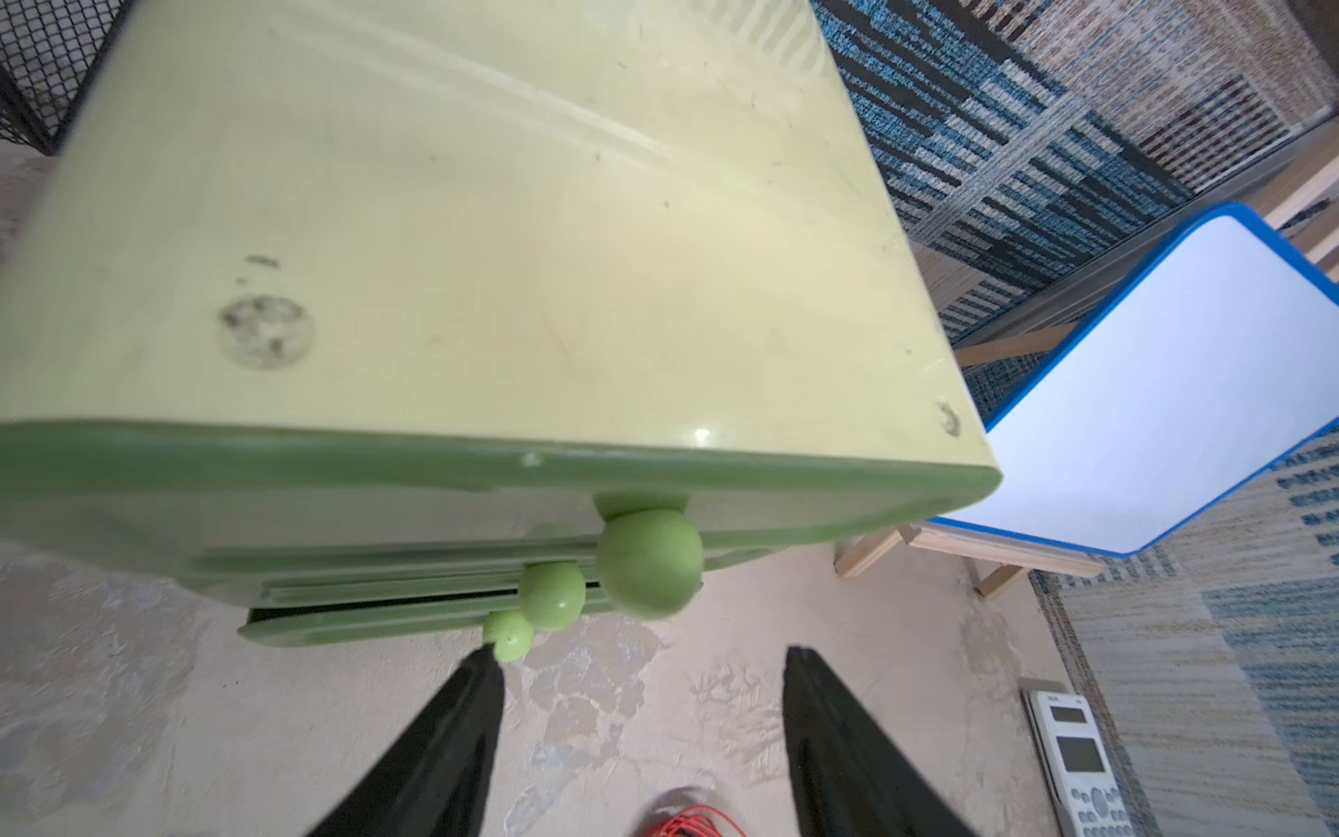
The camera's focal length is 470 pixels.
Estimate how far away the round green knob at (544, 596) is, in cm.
15.7
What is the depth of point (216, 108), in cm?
5.8
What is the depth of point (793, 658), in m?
0.095
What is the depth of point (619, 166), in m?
0.083
